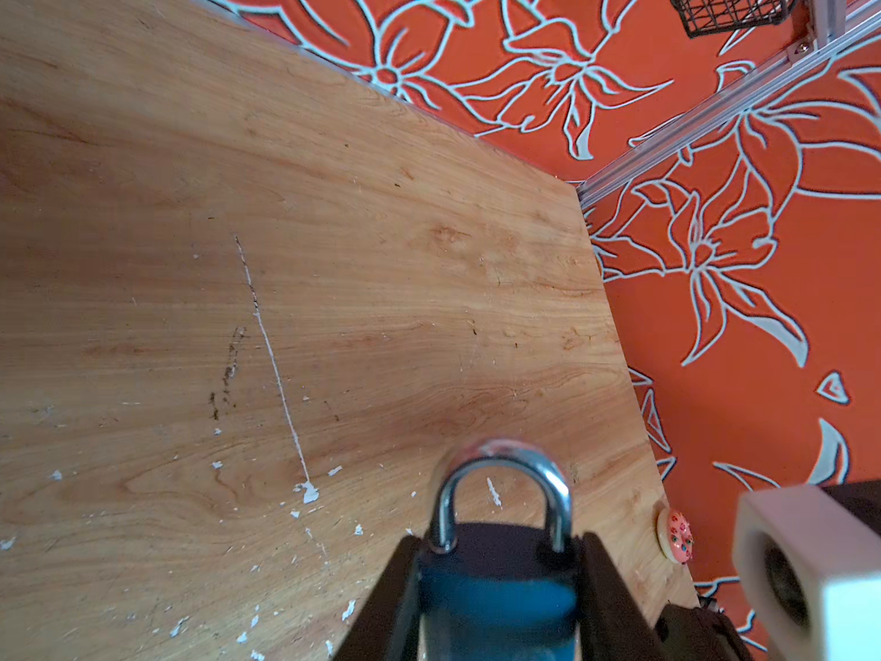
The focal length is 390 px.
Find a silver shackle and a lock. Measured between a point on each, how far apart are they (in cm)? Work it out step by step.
Silver shackle: pixel (496, 451), depth ≈ 8.2 cm
Lock: pixel (500, 573), depth ≈ 8.3 cm
Difference across the image ≈ 2.5 cm
Depth difference = 8.3 − 8.2 = 0.1 cm
Straight-line distance = √(difference across the image² + depth difference²) = √(2.5² + 0.1²) = 2.5 cm
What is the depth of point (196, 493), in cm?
22.1
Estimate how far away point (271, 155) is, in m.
0.312
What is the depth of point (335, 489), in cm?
27.5
